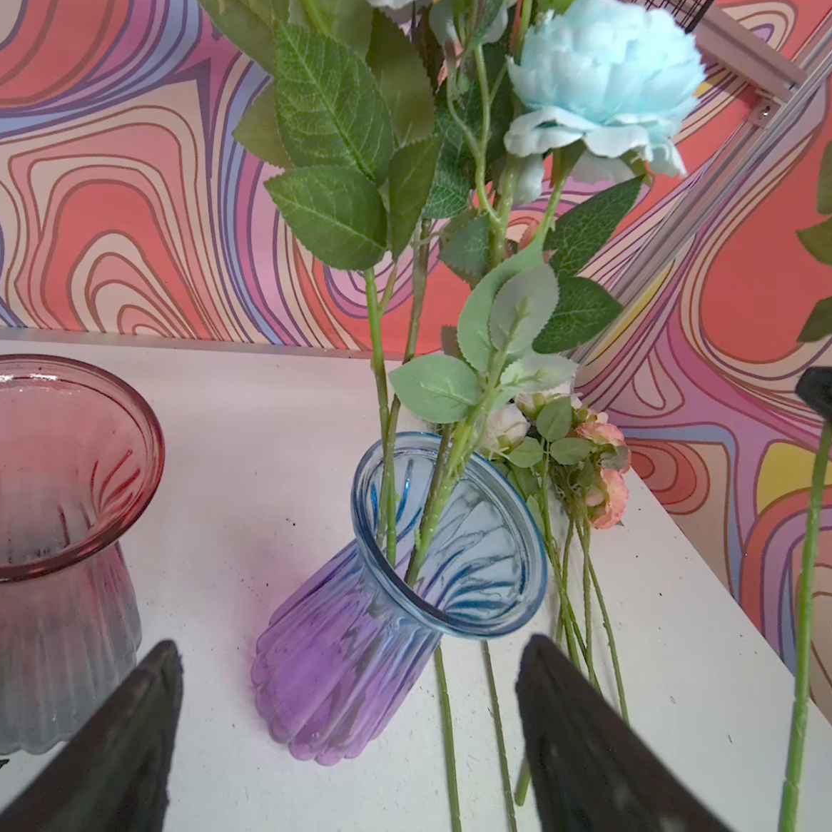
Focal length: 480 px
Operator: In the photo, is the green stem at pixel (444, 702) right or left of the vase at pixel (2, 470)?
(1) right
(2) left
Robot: (1) right
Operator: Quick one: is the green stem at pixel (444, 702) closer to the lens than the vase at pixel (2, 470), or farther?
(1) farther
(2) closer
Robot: (1) farther
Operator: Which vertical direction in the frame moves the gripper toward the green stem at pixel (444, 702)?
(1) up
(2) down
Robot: (2) down
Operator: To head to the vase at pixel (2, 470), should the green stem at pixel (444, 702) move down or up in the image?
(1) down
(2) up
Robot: (2) up
